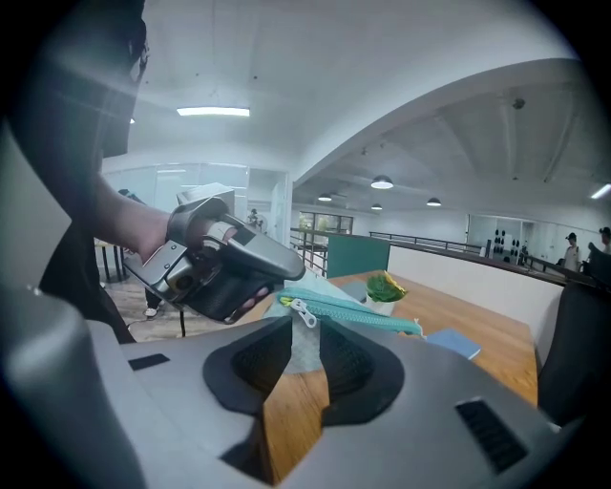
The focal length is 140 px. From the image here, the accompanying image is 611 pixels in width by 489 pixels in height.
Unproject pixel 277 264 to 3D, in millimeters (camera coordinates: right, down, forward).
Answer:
(-27, 17, 129)

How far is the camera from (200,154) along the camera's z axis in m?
2.39

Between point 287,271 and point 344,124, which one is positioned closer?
point 287,271

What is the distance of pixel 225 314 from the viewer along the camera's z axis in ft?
0.43

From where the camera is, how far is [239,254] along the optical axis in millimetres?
127

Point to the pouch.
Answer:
(355, 308)

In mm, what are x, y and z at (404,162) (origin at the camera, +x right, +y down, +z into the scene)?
(2821, -2382, 3366)

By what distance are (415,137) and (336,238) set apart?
11.088 feet

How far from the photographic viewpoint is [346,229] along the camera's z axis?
215.94 inches

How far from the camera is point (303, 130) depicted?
2.63 metres

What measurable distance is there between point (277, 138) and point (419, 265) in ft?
11.64

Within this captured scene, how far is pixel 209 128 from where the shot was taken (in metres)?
2.25

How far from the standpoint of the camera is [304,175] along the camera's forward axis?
281.6cm

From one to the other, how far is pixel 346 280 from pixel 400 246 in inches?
18.12

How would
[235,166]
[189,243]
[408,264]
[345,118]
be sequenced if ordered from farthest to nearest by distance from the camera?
[235,166] → [345,118] → [408,264] → [189,243]

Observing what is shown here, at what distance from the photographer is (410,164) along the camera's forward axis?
3378 millimetres

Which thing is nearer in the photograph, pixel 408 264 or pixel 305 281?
pixel 305 281

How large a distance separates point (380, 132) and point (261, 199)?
10.343 feet
